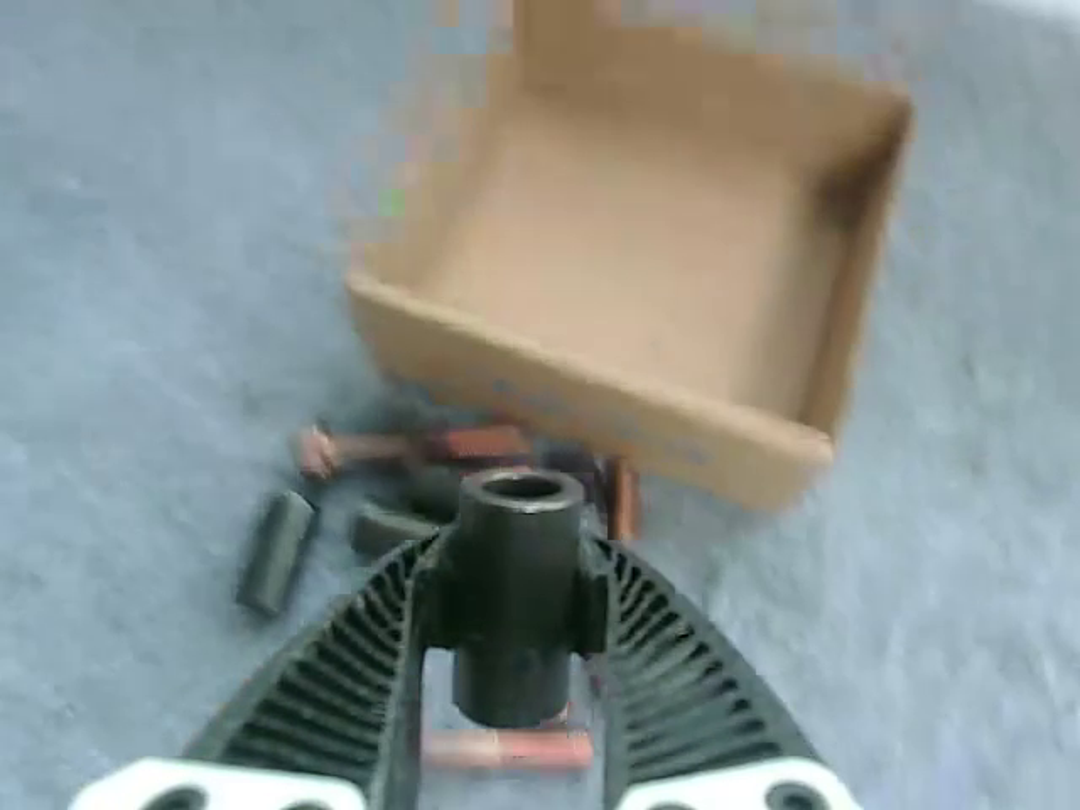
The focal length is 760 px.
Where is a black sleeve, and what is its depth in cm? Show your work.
Pixel: (517, 591)
Endpoints: (510, 727), (517, 468)
Apparent size = sqrt((517 - 510)^2 + (727 - 468)^2) = 259 px
Real size: about 3.8 cm
Distance from the camera = focal length * real size / apparent size = 760 * 3.8 / 259 = 11.2 cm
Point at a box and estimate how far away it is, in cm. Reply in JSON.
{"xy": [593, 395], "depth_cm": 23.1}
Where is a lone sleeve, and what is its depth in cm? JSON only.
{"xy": [277, 547], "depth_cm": 23.0}
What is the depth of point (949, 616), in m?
0.241
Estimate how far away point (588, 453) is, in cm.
26.0
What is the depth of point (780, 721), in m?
0.084
